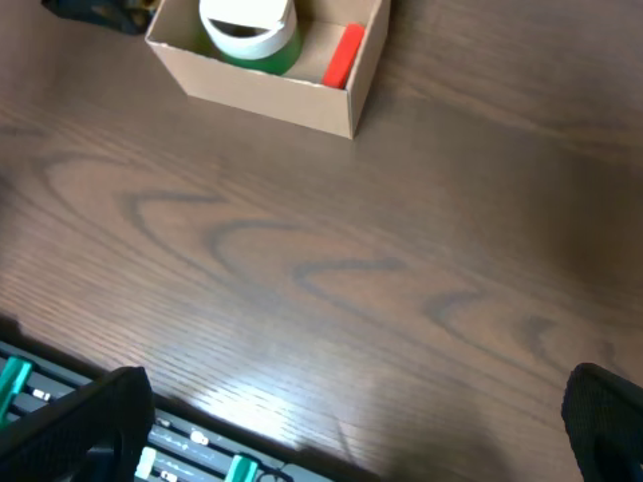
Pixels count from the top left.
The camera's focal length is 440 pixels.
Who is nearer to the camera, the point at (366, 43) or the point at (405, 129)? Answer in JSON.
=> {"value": "point at (366, 43)"}
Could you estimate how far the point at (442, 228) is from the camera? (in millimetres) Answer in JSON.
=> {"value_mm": 435}
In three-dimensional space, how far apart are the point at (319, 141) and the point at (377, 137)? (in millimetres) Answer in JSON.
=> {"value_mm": 62}
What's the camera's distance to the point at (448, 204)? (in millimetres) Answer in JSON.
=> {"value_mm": 439}
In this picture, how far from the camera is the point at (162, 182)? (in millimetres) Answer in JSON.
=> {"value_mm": 473}
